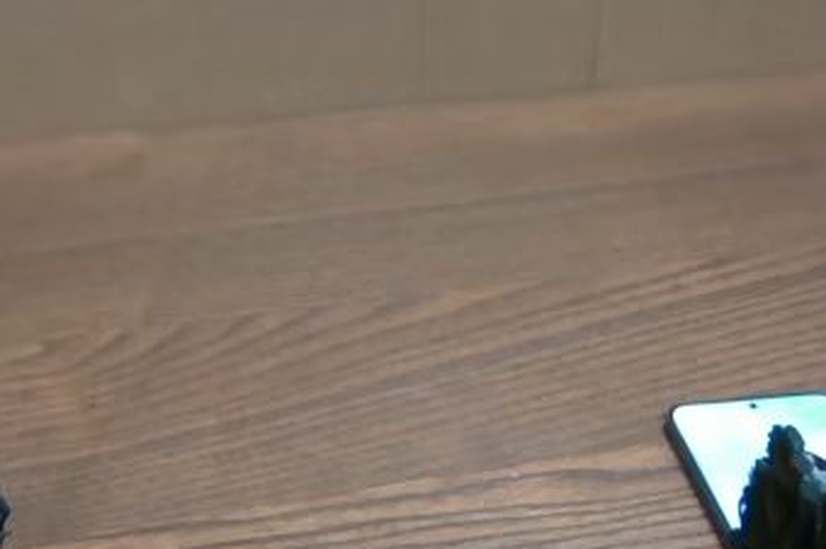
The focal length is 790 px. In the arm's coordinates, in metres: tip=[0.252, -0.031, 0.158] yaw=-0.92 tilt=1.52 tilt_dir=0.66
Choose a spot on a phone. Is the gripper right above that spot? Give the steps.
Phone: pixel (717, 431)
Where the gripper would land: below the image
Offset right in the image ≈ 0.132 m
Offset up in the image ≈ 0.167 m
Image right, in the arm's axes = (cos(yaw), sin(yaw)) = (cos(-0.92), sin(-0.92)) = (0.606, -0.796)
Image up, in the arm's axes = (-sin(yaw), cos(yaw)) = (0.796, 0.606)
Move = offset right × image right + offset up × image up = 0.132 × (0.606, -0.796) + 0.167 × (0.796, 0.606) = (0.213, -0.004) m
Target = tip + move = (0.252, -0.031) + (0.213, -0.004) = (0.465, -0.035) m
Length of the move = √(0.213² + (-0.004)²) = 0.213 m
Lined up (within 0.02 m)? 0.213 ≥ 0.02, so no
